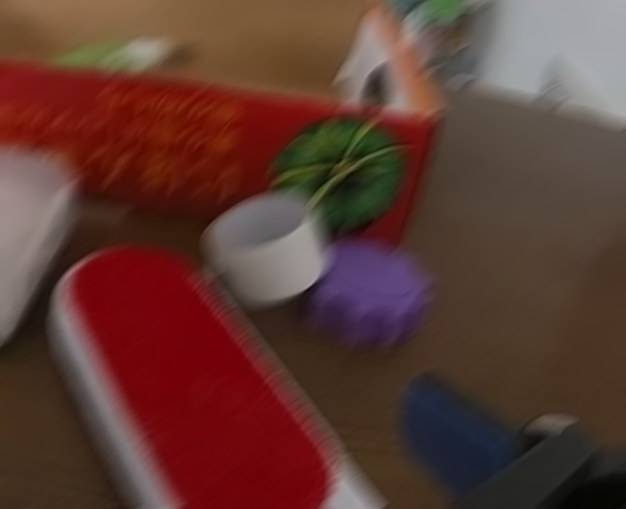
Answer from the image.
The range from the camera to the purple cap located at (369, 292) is 27.5 centimetres.
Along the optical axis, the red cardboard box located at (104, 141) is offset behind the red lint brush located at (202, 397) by 9.8 centimetres.
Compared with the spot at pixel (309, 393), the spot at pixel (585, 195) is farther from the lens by 19.9 centimetres.
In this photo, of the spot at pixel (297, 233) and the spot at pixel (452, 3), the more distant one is the spot at pixel (452, 3).
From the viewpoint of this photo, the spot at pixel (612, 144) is 54.7 centimetres away.
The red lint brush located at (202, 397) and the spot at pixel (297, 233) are 8.8 centimetres apart.
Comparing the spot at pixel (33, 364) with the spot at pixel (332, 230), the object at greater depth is the spot at pixel (332, 230).
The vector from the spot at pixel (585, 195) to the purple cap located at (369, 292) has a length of 24.3 centimetres.
